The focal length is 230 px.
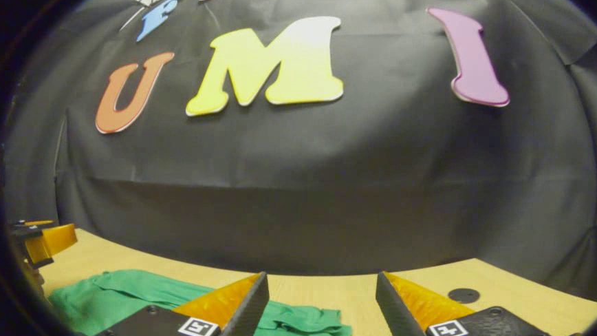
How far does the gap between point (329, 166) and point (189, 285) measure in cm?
32.7

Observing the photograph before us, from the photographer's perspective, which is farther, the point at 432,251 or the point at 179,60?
the point at 179,60

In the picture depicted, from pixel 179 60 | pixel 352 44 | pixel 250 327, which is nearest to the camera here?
pixel 250 327

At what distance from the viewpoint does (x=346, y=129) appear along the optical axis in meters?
0.357

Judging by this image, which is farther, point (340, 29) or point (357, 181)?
point (340, 29)

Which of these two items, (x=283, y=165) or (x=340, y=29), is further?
(x=340, y=29)

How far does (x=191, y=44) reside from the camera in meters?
0.492

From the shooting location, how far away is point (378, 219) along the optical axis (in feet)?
1.138

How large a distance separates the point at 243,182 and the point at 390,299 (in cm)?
31.5

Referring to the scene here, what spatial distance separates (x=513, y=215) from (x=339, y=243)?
39.2 centimetres

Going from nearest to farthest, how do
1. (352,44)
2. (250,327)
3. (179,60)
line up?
(250,327) → (352,44) → (179,60)

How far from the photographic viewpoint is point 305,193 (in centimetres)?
35.8

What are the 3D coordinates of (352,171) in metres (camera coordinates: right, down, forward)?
(0.088, 0.007, 0.351)

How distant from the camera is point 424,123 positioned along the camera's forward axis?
33.2 cm

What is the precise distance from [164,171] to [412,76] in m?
0.536

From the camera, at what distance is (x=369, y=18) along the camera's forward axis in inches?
15.78

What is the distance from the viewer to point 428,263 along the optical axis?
0.336m

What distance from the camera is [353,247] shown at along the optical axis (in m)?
0.352

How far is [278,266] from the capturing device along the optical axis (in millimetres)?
364

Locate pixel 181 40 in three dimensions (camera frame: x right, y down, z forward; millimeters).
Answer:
(-382, -456, 505)

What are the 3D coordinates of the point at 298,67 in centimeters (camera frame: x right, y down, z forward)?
(-0.5, -22.8, 39.8)

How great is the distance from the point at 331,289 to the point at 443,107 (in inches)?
16.08

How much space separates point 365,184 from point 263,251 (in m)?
0.226
